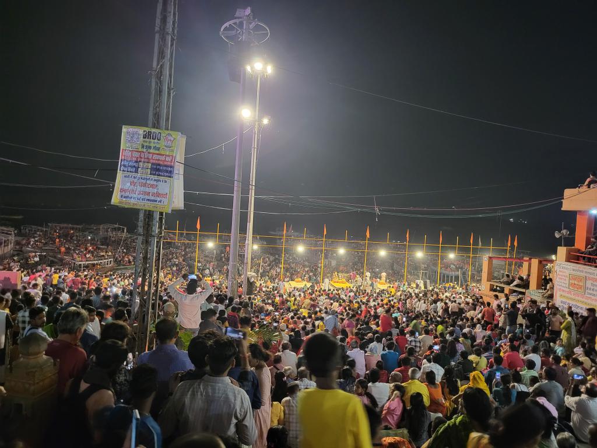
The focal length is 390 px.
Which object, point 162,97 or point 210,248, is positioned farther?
point 210,248

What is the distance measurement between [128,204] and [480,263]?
1497 inches

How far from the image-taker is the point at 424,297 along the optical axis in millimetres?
19375

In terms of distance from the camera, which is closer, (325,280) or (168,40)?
(168,40)

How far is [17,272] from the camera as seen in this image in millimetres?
13555

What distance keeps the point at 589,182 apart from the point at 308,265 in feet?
74.0

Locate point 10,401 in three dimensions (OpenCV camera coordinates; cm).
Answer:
(-242, 149, 326)

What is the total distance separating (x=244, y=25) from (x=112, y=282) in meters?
12.2

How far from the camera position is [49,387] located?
11.3 feet

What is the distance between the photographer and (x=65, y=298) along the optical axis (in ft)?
34.3

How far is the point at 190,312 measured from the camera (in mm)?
7594

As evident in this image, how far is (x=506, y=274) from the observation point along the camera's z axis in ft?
70.2

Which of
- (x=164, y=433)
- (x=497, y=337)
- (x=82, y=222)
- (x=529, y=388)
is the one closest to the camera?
(x=164, y=433)

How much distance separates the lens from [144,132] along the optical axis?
6.84 meters

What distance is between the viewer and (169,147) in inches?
273

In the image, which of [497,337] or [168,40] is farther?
[497,337]

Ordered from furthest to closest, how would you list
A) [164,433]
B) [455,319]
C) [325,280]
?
1. [325,280]
2. [455,319]
3. [164,433]

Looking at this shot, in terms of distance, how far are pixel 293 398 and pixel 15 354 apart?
12.8 feet

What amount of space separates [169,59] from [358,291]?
1822 cm

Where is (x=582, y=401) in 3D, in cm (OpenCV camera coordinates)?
(399, 250, 545)

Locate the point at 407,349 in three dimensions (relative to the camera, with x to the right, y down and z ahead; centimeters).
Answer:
(202, 234, 721)

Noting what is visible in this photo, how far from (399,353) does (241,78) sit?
10482 millimetres

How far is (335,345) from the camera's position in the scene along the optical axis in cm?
237
